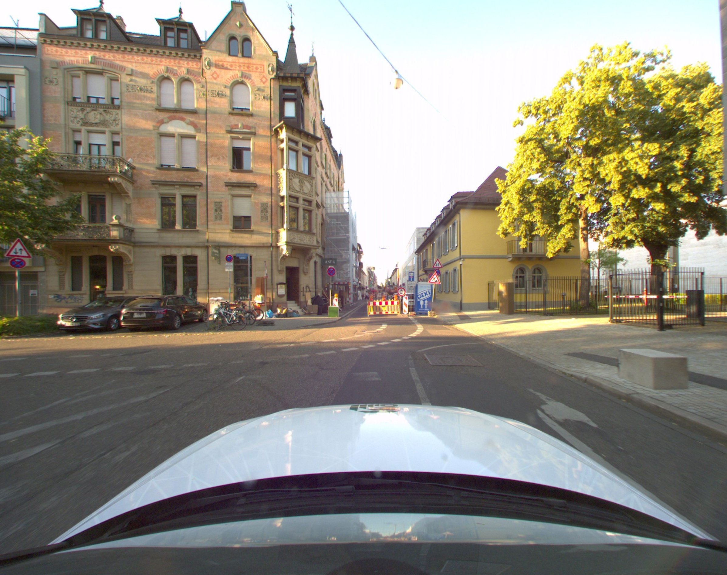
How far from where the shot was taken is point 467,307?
2182 cm

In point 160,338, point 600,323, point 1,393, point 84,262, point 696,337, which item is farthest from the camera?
point 84,262

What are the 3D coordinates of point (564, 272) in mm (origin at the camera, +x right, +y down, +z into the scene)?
(15862, -1170, 22803)

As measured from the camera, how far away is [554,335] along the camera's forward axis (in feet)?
32.5

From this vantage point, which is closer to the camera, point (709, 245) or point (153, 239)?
point (153, 239)

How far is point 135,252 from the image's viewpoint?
18.2 metres

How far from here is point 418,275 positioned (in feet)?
163

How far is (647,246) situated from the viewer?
18171 mm

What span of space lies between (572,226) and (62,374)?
2289 cm

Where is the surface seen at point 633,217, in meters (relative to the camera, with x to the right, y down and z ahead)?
(14.92, -3.78, 15.97)

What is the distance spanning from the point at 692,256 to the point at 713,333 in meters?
50.7

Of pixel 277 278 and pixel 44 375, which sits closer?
pixel 44 375

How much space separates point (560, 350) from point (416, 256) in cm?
4438

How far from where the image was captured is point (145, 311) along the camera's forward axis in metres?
11.8

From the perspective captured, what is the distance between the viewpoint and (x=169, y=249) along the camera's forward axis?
18.4 meters

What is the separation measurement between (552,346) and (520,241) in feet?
53.9

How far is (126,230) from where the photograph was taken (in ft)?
58.5

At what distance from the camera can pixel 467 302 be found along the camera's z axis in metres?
21.8

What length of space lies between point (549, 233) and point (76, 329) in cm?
2439

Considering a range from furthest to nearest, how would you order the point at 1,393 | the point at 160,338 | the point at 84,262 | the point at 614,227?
1. the point at 84,262
2. the point at 614,227
3. the point at 160,338
4. the point at 1,393

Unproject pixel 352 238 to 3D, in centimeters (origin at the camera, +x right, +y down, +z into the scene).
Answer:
(-99, -464, 2870)

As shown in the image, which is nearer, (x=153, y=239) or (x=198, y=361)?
(x=198, y=361)

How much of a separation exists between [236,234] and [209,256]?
86.0 inches
